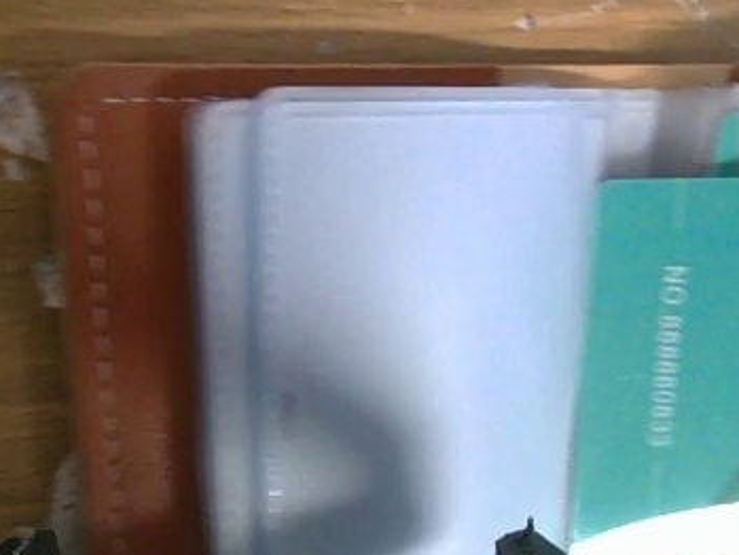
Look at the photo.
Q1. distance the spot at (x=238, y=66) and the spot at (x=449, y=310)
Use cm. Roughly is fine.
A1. 4

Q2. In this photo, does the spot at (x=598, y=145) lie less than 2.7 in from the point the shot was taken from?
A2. No.

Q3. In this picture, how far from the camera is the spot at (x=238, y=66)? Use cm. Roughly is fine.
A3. 10

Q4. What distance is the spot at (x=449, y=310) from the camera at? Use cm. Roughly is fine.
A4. 11

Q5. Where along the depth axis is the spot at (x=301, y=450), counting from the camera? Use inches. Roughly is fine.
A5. 4

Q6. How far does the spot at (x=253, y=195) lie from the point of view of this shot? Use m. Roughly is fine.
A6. 0.09

